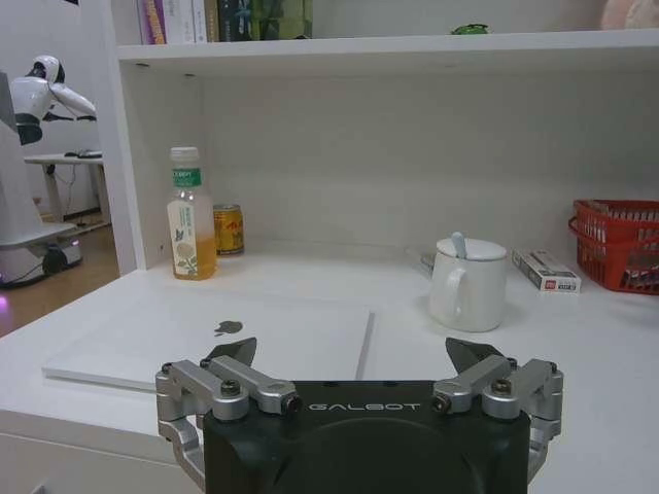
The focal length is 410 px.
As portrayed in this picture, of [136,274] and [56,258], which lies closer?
[136,274]

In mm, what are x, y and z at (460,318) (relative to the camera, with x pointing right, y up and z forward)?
(154, -78, 483)

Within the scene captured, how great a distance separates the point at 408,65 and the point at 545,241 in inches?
16.45

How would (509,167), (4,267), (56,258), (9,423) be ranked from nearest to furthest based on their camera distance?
(9,423), (509,167), (4,267), (56,258)

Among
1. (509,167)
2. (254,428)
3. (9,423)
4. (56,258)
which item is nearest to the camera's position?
(254,428)

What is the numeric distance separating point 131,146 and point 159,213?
125 millimetres

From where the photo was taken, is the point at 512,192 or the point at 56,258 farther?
the point at 56,258

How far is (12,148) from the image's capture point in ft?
7.714

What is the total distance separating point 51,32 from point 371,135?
14.287 feet

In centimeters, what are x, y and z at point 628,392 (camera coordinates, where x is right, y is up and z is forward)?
(27.8, -13.1, 37.8)

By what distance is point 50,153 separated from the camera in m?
3.623

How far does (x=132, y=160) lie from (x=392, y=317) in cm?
46.1

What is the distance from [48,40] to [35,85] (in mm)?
1604

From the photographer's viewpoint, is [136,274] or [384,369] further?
[136,274]

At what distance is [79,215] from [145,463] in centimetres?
452.6

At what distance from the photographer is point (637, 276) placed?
1.936 feet

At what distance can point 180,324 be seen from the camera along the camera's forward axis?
1.546 feet

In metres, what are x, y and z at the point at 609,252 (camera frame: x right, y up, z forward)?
(0.408, 0.001, 0.593)

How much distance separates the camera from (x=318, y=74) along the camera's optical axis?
71.7 centimetres

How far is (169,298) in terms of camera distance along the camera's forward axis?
54.2 cm

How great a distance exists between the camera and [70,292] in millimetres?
2395

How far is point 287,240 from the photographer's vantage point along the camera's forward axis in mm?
854

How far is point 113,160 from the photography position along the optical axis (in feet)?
2.930
